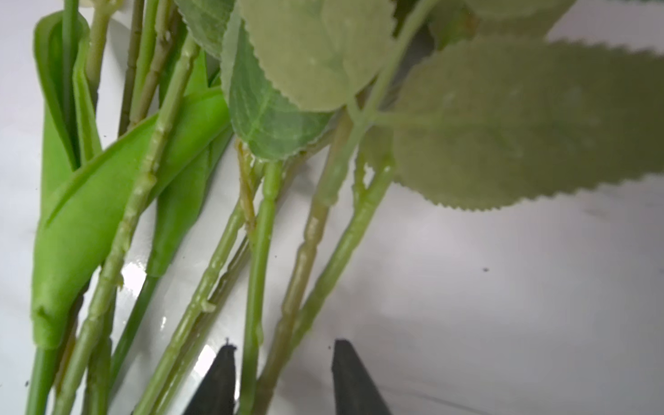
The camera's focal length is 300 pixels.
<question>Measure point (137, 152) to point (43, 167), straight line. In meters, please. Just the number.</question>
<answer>0.029</answer>
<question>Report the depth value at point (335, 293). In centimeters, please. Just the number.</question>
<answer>11.3</answer>
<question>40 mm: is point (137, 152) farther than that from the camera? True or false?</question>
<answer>True</answer>
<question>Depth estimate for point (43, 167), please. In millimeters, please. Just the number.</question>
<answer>77</answer>
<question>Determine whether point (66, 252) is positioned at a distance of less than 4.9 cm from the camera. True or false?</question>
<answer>False</answer>
